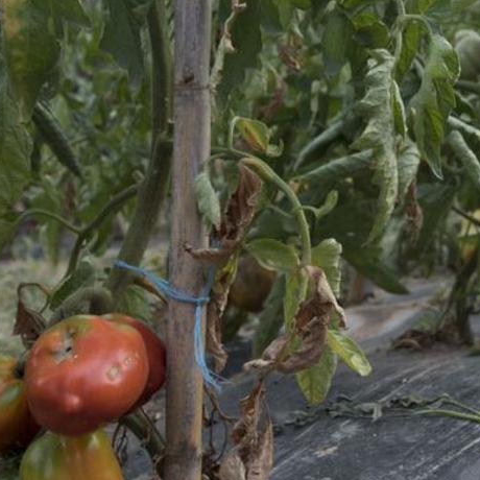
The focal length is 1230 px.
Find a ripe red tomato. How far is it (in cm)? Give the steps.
Location: (86, 374)
Edge pixels: (32, 411), (140, 334)
Apparent size = √((140 - 32)² + (411 - 334)²) = 133 px
Actual size ≈ 8.1 cm
Depth = focal length × actual size / apparent size = 1230 × 8.1 / 133 = 74.9 cm
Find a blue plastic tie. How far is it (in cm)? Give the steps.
Location: (198, 317)
Edge pixels: (121, 260), (226, 381)
Apparent size = √((226 - 121)² + (381 - 260)²) = 160 px
Actual size ≈ 10.3 cm
Depth = focal length × actual size / apparent size = 1230 × 10.3 / 160 = 79.2 cm
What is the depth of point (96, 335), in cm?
76.1
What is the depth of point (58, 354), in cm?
75.3
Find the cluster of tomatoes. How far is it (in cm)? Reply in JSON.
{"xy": [55, 414], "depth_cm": 74.2}
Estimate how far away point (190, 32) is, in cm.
80.2
